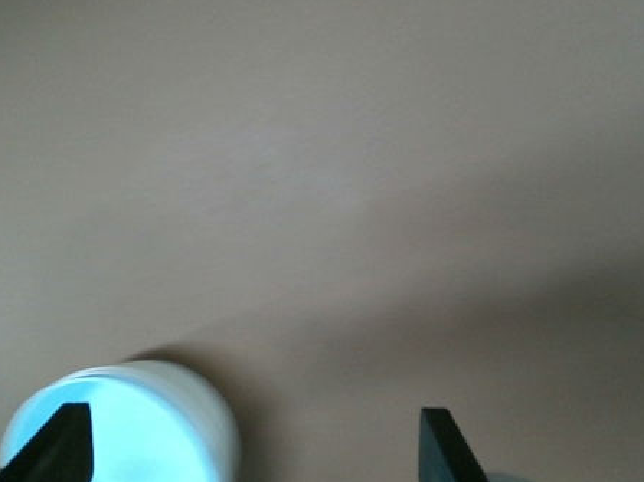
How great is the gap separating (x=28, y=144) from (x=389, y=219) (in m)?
0.222

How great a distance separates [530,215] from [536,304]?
45mm

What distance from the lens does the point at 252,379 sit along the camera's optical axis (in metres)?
0.319

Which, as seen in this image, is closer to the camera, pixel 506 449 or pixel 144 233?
pixel 506 449

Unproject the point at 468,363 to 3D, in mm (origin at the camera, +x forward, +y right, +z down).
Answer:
(295, 76, 63)

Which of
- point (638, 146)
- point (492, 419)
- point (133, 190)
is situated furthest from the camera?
point (133, 190)

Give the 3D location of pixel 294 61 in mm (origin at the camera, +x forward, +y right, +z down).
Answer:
(293, -15, -96)

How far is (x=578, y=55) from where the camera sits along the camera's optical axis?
0.268m

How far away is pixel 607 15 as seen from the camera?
10.36 inches

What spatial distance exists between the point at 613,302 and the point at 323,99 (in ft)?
0.579

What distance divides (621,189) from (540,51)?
0.077m

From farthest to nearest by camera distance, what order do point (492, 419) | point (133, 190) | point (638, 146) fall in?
point (133, 190), point (492, 419), point (638, 146)

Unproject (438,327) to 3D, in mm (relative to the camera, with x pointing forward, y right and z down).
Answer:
(296, 61, 45)

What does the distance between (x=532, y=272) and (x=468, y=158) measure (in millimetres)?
65

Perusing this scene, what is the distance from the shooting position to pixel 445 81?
11.04 inches

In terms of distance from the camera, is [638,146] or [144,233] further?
[144,233]

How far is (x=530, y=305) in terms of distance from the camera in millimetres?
286

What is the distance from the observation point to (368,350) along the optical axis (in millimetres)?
304

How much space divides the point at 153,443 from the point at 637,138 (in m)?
0.296

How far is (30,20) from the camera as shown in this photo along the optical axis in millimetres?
318

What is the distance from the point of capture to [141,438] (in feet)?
1.021

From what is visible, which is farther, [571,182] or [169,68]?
[169,68]

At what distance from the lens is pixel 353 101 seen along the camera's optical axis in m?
0.290
